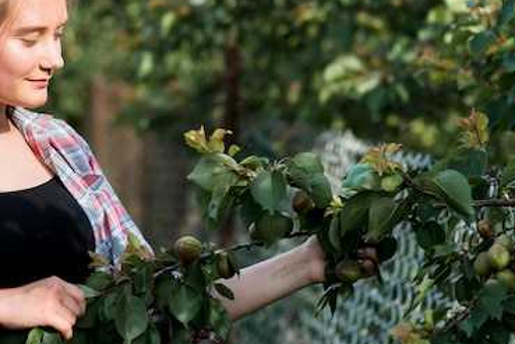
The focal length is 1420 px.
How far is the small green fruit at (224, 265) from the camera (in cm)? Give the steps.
Endpoints: (219, 250), (228, 278)
True size ≈ 4.6 cm
Size in pixels = √((228 − 219)² + (278 − 250)²) = 29 px
Distance from the camera = focal length × true size / size in pixels = 1420 × 4.6 / 29 = 225.2 cm
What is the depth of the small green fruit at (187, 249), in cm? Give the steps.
Endpoints: (172, 249), (203, 249)
True size ≈ 4.7 cm
Size in pixels = 203 − 172 = 31 px
Distance from the camera = focal length × true size / size in pixels = 1420 × 4.7 / 31 = 215.3 cm
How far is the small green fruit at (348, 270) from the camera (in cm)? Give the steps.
Endpoints: (334, 270), (361, 270)
True size ≈ 4.0 cm
Size in pixels = 361 − 334 = 27 px
Distance from the camera = focal length × true size / size in pixels = 1420 × 4.0 / 27 = 210.4 cm
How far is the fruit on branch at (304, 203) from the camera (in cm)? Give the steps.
Endpoints: (302, 190), (302, 214)
True size ≈ 3.7 cm
Size in pixels = 214 − 190 = 24 px
Distance from the camera = focal length × true size / size in pixels = 1420 × 3.7 / 24 = 218.9 cm
